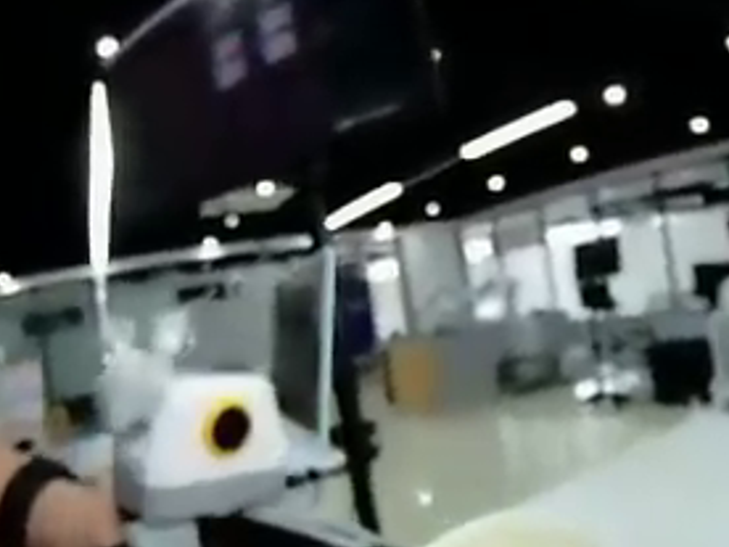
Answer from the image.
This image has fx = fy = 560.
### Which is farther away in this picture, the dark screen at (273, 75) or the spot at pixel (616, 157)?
The spot at pixel (616, 157).

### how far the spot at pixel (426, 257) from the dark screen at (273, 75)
549 cm.

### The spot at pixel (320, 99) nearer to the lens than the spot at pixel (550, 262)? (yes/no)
Yes.

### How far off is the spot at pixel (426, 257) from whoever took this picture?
610 cm.

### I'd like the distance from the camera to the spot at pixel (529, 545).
13 cm.

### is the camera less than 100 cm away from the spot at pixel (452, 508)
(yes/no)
No.

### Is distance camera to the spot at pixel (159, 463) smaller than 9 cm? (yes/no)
No.

